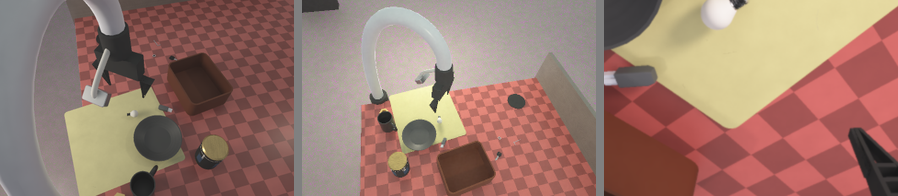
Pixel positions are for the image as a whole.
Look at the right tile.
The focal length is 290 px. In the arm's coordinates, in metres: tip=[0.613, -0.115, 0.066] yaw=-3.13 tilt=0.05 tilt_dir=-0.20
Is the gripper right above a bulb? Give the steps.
Bulb: at (722, 9)
Where the gripper would land: (741, 7)
Gap right in the image ≈ -0.014 m
Gap up in the image ≈ 0.007 m
Image right, in the arm's axes = (cos(yaw), sin(yaw)) = (cos(-3.13), sin(-3.13)) = (-1.000, -0.012)
Image up, in the arm's axes = (-sin(yaw), cos(yaw)) = (0.012, -1.000)
Move = gap right × image right + gap up × image up = -0.014 × (-1.000, -0.012) + 0.007 × (0.012, -1.000) = (0.014, -0.007) m
Target = tip + move = (0.613, -0.115) + (0.014, -0.007) = (0.627, -0.122) m
Distance to move = √(0.014² + (-0.007)²) = 0.016 m
Lined up (within 0.02 m)? 0.016 < 0.02, so yes
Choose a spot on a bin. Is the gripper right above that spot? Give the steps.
Bin: at (608, 166)
Where the gripper would land: (741, 7)
Gap right in the image ≈ -0.128 m
Gap up in the image ≈ -0.141 m
Image right, in the arm's axes = (cos(yaw), sin(yaw)) = (cos(-3.13), sin(-3.13)) = (-1.000, -0.012)
Image up, in the arm's axes = (-sin(yaw), cos(yaw)) = (0.012, -1.000)
Move = gap right × image right + gap up × image up = -0.128 × (-1.000, -0.012) + (-0.141) × (0.012, -1.000) = (0.126, 0.143) m
Target = tip + move = (0.613, -0.115) + (0.126, 0.143) = (0.739, 0.028) m
Distance to move = √(0.126² + 0.143²) = 0.191 m
Lined up (within 0.02 m)? 0.191 ≥ 0.02, so no
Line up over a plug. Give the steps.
Plug: at (630, 76)
Where the gripper would land: (741, 7)
Gap right in the image ≈ -0.105 m
Gap up in the image ≈ -0.063 m
Image right, in the arm's axes = (cos(yaw), sin(yaw)) = (cos(-3.13), sin(-3.13)) = (-1.000, -0.012)
Image up, in the arm's axes = (-sin(yaw), cos(yaw)) = (0.012, -1.000)
Move = gap right × image right + gap up × image up = -0.105 × (-1.000, -0.012) + (-0.063) × (0.012, -1.000) = (0.104, 0.064) m
Target = tip + move = (0.613, -0.115) + (0.104, 0.064) = (0.717, -0.051) m
Distance to move = √(0.104² + 0.064²) = 0.122 m
Lined up to begin with (within 0.02 m)? 0.122 ≥ 0.02, so no
